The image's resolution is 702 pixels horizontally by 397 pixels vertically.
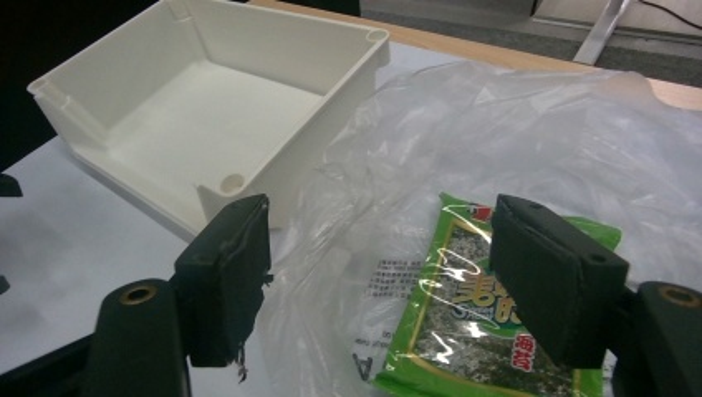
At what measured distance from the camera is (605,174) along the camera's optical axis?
238 millimetres

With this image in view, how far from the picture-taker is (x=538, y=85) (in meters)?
0.229

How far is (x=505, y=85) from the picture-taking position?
23.8 cm

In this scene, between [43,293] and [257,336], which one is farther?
[43,293]

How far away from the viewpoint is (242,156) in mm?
352

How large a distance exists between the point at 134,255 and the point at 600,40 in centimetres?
167.9

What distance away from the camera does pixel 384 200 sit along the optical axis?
0.896ft

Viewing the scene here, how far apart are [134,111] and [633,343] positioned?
1.584ft

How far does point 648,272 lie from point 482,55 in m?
0.290

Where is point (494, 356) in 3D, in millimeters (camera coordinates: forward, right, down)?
(195, 79, 86)

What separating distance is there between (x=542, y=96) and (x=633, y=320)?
0.197 m

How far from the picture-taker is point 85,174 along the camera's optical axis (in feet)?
1.223

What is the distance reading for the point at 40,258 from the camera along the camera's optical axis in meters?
0.316

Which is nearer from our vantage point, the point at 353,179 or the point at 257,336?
the point at 353,179

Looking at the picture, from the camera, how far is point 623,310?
6.6 centimetres

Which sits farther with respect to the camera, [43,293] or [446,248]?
[43,293]

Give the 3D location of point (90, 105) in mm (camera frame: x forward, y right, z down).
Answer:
(381, -277, -101)

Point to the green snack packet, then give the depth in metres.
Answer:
(484, 323), 0.205 metres
